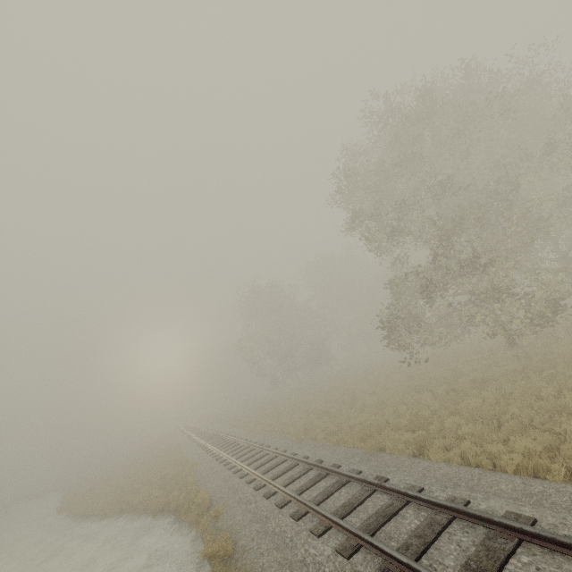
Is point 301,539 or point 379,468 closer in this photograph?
point 301,539

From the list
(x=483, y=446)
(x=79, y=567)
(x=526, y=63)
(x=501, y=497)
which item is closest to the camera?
(x=501, y=497)

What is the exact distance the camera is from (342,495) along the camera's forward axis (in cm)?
816

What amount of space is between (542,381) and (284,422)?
1719 centimetres

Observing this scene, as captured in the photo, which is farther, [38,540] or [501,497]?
[38,540]

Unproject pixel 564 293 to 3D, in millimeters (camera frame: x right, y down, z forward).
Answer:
(12647, 345, 12992)

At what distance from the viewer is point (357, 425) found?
14.7 metres

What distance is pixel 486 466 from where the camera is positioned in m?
7.66

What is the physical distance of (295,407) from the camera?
89.7ft

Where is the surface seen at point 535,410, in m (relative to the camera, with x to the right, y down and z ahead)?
(8.37, 4.18, 9.59)

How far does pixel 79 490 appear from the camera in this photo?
30234 millimetres

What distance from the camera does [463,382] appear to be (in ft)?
44.1

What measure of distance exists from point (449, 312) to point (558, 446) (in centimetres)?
1060

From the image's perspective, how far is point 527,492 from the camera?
5793mm

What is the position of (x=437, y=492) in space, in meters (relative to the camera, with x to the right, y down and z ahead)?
(3.51, 4.80, 6.63)

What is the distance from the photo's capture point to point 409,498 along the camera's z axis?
6.70 metres

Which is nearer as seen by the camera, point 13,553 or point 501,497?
point 501,497

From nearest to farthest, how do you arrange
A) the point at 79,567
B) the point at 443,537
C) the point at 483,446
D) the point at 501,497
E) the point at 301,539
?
1. the point at 443,537
2. the point at 501,497
3. the point at 301,539
4. the point at 483,446
5. the point at 79,567

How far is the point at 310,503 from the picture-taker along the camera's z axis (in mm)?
7961
